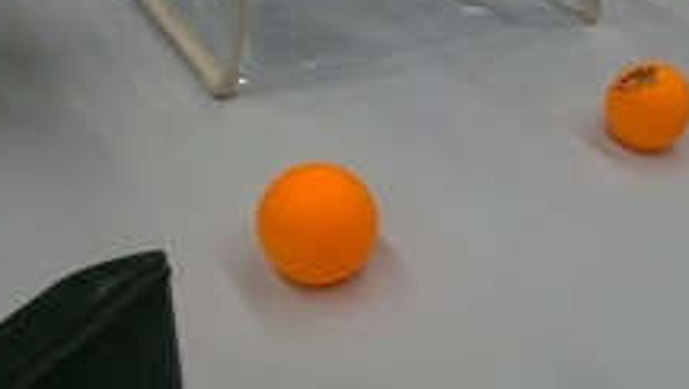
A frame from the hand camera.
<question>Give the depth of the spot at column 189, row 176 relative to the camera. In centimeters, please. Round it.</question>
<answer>roughly 28cm</answer>
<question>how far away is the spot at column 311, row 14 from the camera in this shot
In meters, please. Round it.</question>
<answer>roughly 0.40m</answer>
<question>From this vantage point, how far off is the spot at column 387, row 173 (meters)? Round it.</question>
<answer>roughly 0.29m</answer>
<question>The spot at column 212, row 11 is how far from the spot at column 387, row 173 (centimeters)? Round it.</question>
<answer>roughly 17cm</answer>
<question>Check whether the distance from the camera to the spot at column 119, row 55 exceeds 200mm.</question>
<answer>yes</answer>
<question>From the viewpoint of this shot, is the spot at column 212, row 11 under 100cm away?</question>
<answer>yes</answer>
